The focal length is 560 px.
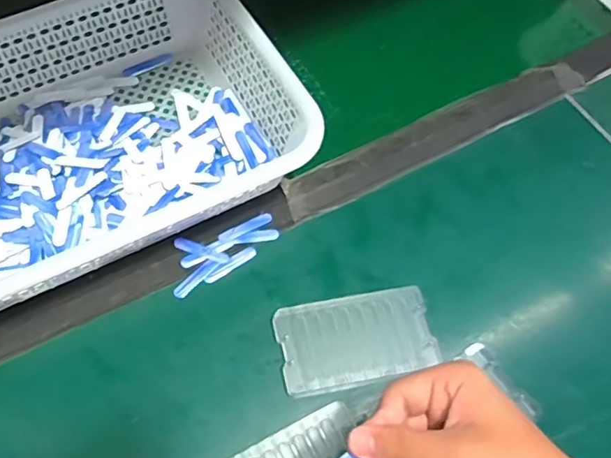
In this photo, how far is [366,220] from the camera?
51.0cm

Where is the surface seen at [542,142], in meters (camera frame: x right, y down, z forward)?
(0.226, -0.084, 0.569)

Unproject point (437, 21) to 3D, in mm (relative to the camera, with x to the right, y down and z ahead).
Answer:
(254, -410, 1137)

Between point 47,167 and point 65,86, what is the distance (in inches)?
4.49

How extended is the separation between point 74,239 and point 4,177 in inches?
3.84

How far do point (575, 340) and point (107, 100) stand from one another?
0.48 meters

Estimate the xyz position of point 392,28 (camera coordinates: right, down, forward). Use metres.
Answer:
(0.175, -0.413, 1.180)

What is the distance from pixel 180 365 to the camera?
0.43m

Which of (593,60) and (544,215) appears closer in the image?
(544,215)

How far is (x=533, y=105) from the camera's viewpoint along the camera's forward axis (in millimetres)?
584

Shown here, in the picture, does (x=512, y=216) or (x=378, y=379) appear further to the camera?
(x=512, y=216)

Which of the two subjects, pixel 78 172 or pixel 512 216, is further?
pixel 512 216

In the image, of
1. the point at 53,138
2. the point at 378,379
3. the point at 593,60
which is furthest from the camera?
the point at 593,60

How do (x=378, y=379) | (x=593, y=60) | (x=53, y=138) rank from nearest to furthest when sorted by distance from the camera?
(x=378, y=379), (x=53, y=138), (x=593, y=60)

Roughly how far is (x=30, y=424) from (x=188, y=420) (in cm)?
11.8

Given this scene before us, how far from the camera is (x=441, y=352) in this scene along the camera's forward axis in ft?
1.50

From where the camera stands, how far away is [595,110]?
599mm

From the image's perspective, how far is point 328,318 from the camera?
456 mm

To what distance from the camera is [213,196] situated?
490 mm

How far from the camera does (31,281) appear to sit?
1.404ft

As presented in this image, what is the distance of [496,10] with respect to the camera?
1081 mm

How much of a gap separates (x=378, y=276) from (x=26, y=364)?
29.8 centimetres

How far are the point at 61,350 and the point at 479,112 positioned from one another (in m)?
0.45
